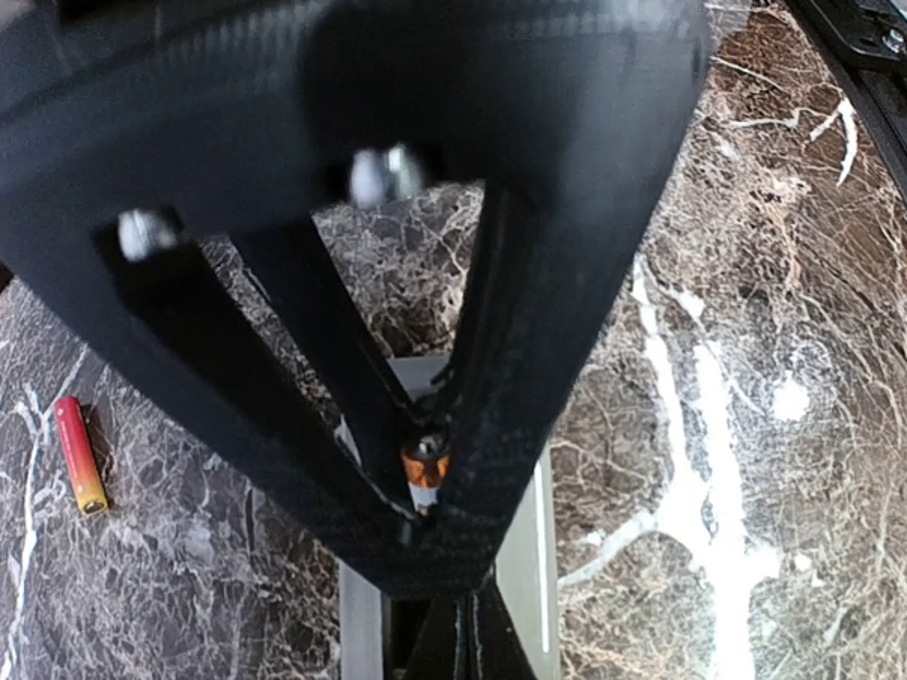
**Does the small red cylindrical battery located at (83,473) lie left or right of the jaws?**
left

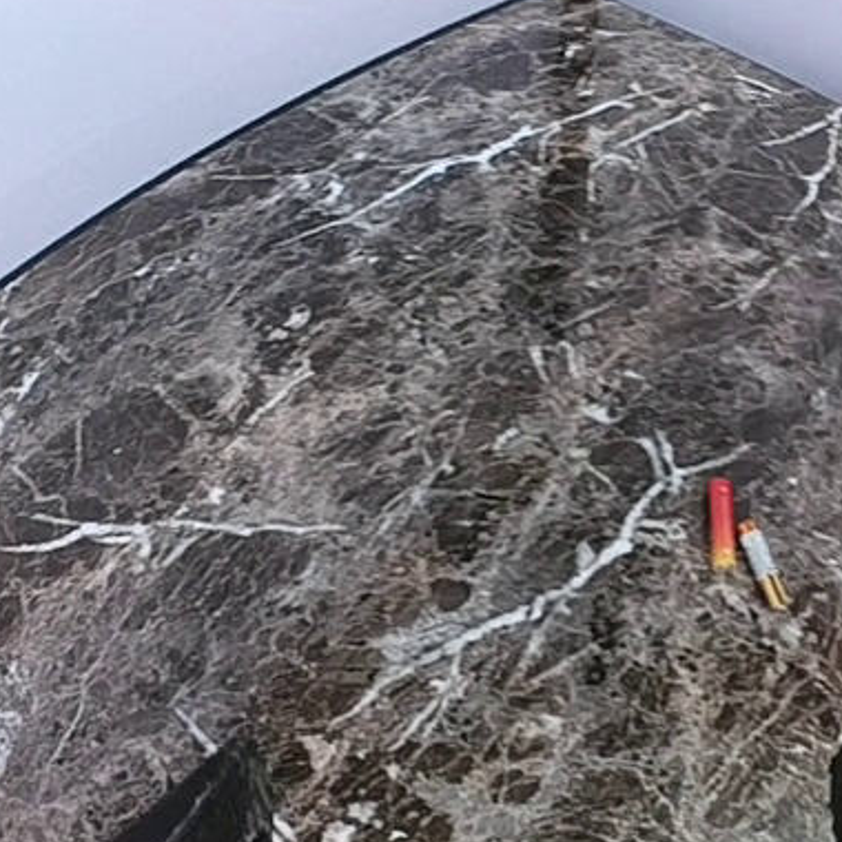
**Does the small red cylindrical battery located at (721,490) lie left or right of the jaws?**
right

